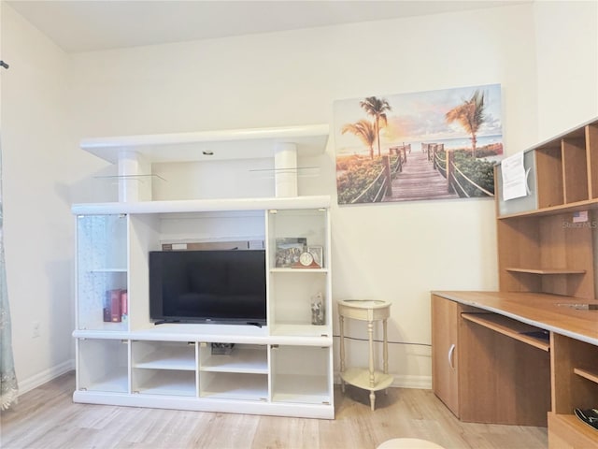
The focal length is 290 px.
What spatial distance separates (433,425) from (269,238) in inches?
63.4

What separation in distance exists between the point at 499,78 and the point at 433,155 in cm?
82

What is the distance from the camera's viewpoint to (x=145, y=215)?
7.89ft

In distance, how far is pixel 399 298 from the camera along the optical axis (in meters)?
2.46

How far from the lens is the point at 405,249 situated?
2457 mm

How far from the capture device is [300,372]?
2.49 meters

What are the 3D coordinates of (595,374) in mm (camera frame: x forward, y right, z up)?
(1126, 1135, -574)

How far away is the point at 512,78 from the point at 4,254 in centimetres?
412

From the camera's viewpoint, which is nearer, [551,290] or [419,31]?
[551,290]

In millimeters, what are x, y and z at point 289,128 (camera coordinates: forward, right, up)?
(2162, -72, 704)

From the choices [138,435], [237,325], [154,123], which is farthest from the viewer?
[154,123]

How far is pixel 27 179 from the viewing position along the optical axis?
2459mm

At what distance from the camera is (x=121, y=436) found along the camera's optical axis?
1807mm

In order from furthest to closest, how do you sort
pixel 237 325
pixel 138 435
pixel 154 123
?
pixel 154 123 → pixel 237 325 → pixel 138 435

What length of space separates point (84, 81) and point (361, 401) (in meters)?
3.77

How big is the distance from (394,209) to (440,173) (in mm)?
465

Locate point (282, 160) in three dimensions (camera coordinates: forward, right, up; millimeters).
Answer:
(2252, -125, 490)

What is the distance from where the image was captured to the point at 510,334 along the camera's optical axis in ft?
4.94

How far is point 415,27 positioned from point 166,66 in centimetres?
224

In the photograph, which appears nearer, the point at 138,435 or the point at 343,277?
the point at 138,435

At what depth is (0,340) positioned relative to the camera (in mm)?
2021

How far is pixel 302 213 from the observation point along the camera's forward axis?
2234mm
